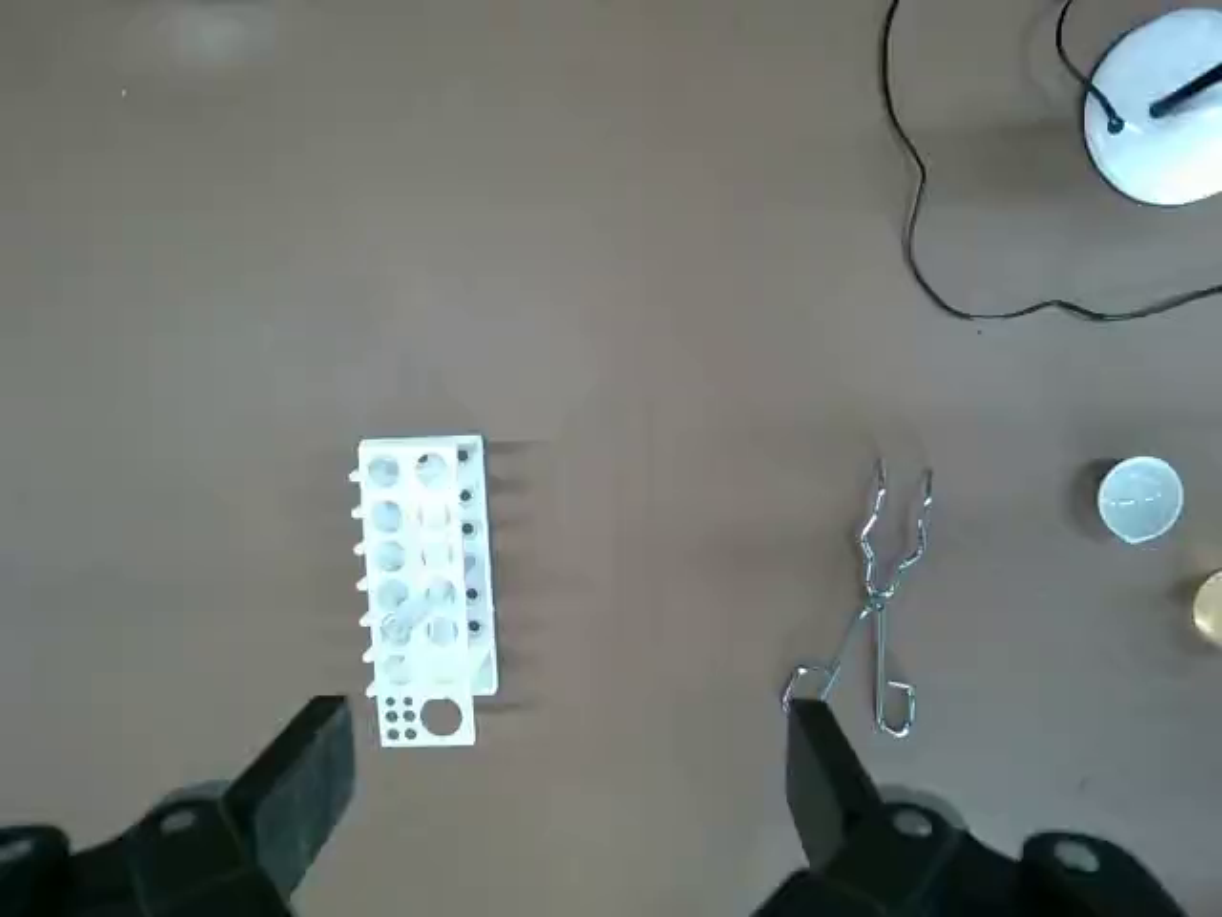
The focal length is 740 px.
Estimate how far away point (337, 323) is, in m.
0.602
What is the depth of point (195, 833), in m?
0.094
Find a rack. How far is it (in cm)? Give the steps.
Location: (424, 591)
Opposite edges: (416, 437), (436, 746)
Span in the image = sqrt((436 - 416)^2 + (746 - 437)^2) = 310 px
Physical span: about 22.7 cm
Distance from the camera = focal length * physical span / span in the image = 740 * 22.7 / 310 = 54.2 cm
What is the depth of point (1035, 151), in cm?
57.3
